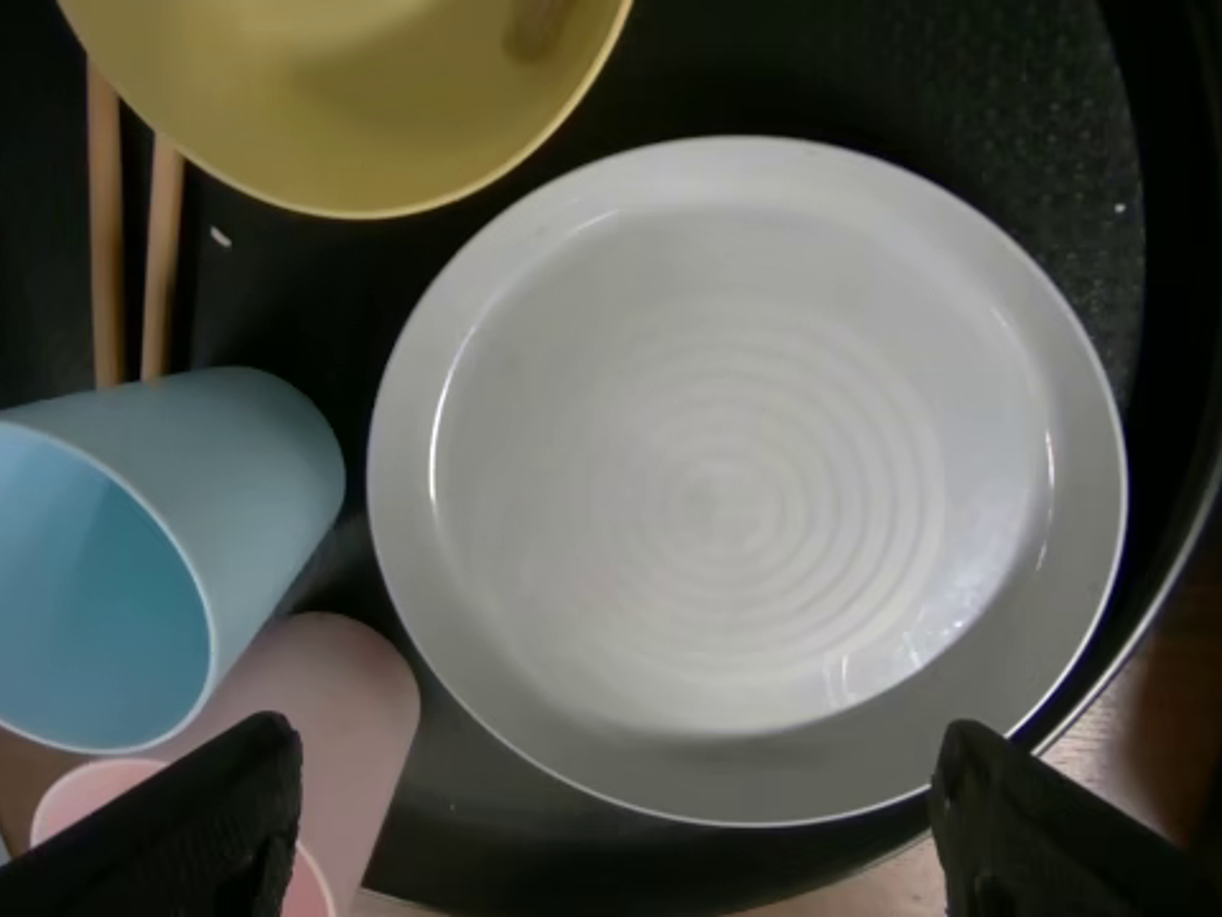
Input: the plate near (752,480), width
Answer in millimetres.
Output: Close to 185 millimetres.
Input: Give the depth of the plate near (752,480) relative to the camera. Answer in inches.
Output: Estimated at 8.7 inches.
